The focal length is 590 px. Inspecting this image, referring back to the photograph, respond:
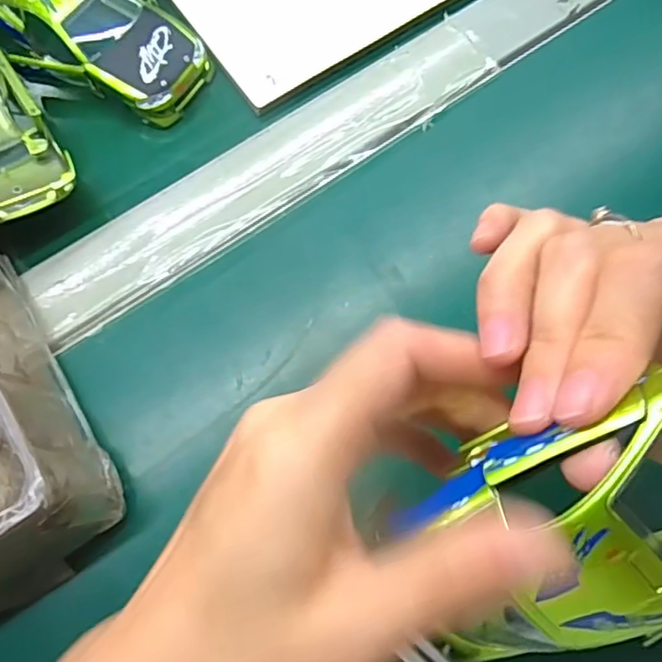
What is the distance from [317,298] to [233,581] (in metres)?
0.17

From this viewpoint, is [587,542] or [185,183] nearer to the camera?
[587,542]

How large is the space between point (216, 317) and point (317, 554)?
0.17 meters

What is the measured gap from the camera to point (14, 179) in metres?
0.29

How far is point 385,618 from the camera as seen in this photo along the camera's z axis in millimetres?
122

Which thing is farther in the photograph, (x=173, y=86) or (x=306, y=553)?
(x=173, y=86)

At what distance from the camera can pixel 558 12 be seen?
31.8 cm

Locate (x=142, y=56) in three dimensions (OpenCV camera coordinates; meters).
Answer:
(-0.092, -0.136, 0.299)

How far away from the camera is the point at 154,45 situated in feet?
0.99

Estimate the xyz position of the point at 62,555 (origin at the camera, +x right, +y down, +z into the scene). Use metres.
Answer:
(-0.104, 0.087, 0.237)

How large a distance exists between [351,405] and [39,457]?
13.0 cm

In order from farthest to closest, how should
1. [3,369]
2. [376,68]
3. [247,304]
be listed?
[376,68] → [247,304] → [3,369]

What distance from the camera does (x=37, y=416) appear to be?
0.731ft

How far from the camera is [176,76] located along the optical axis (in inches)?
11.90

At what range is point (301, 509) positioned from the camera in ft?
0.42

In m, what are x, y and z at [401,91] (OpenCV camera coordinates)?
(0.037, -0.124, 0.306)

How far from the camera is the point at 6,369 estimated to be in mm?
225

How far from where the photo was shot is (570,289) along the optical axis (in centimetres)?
13.8

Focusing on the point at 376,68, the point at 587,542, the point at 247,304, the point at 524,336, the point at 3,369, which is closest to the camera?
the point at 587,542

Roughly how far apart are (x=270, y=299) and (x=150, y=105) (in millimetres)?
118

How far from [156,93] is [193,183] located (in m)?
0.05

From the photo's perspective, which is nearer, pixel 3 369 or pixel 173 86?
pixel 3 369

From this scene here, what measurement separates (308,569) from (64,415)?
0.502 ft
